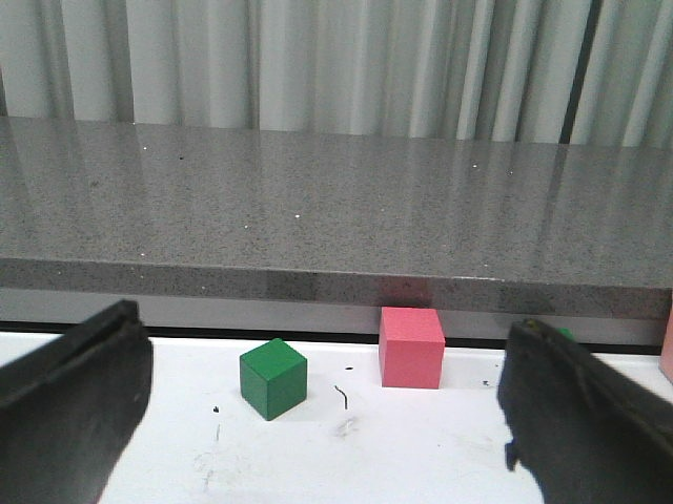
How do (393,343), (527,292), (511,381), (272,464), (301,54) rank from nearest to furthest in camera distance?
(511,381)
(272,464)
(393,343)
(527,292)
(301,54)

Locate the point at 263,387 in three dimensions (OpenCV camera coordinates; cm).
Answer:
(-6.8, 14.6, 47.4)

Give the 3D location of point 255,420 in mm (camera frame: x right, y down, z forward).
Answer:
(-77, 181, 487)

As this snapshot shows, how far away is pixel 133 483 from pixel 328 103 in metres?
0.850

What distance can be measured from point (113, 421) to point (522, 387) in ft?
0.234

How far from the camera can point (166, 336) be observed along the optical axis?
0.598m

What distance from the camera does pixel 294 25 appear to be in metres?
1.021

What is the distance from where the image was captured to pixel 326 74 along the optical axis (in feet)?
3.561

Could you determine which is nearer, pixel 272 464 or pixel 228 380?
pixel 272 464

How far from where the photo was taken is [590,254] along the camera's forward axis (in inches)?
24.79

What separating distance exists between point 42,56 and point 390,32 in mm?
726

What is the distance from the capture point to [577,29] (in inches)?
39.80

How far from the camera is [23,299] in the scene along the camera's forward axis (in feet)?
1.921

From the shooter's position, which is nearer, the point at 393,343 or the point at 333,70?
the point at 393,343

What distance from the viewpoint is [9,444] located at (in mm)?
64

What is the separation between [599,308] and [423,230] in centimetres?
22.1

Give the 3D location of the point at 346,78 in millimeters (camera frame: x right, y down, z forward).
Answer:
(19, -313, 1072)

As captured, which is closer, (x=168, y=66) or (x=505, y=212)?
(x=505, y=212)

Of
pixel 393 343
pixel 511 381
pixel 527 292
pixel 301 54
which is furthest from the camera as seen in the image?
pixel 301 54

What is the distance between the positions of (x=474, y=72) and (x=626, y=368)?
0.670 metres

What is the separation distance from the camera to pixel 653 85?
1051 mm

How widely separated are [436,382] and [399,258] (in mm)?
143

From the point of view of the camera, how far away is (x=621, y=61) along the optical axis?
41.43 inches
